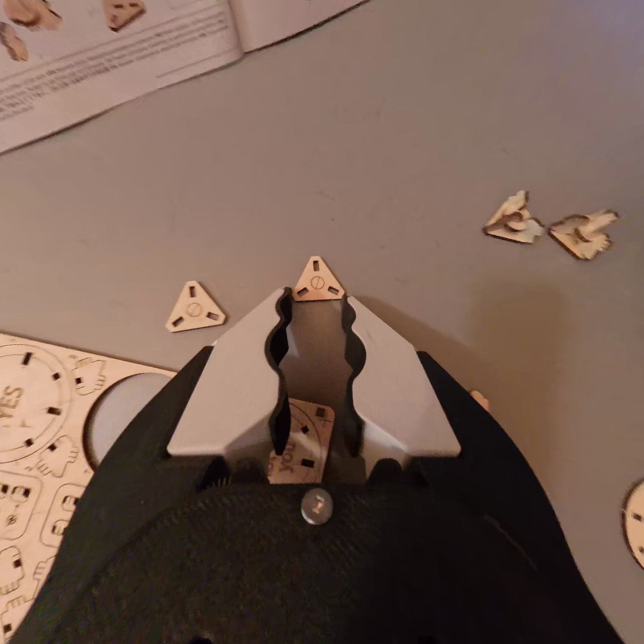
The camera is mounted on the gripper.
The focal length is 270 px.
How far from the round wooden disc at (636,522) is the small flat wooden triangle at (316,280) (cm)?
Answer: 22.1 centimeters
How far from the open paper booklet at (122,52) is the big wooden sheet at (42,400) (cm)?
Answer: 18.8 centimeters
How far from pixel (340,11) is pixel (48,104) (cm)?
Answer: 19.7 centimeters
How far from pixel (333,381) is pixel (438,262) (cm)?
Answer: 9.8 centimeters
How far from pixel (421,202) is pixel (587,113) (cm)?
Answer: 15.7 centimeters
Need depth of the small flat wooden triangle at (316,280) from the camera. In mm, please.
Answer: 156 millimeters
